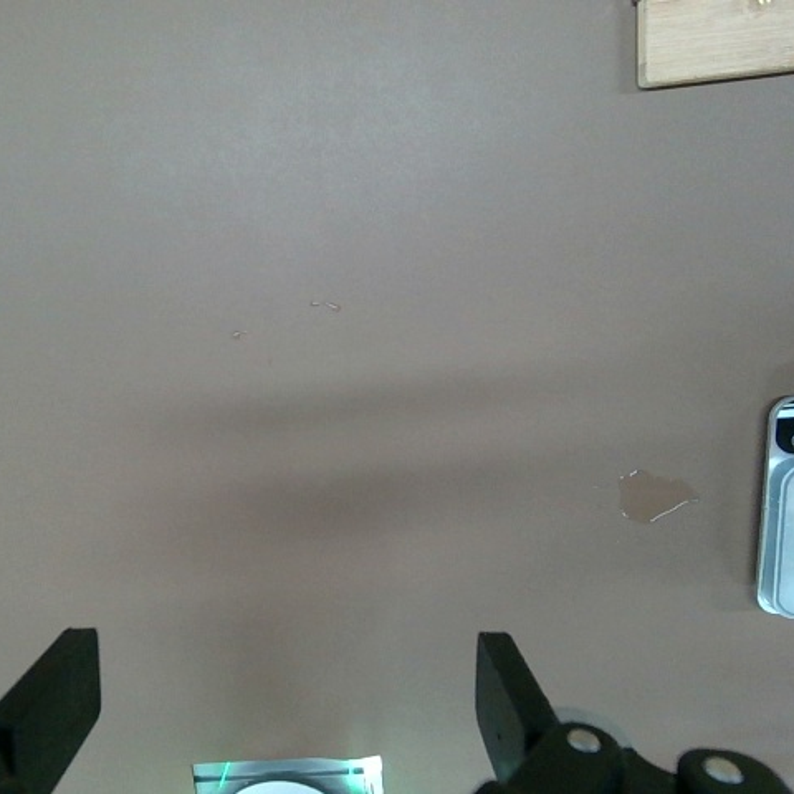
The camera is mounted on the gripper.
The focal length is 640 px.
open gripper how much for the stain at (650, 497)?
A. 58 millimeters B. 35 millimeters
A

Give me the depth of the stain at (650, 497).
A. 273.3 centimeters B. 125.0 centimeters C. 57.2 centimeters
C

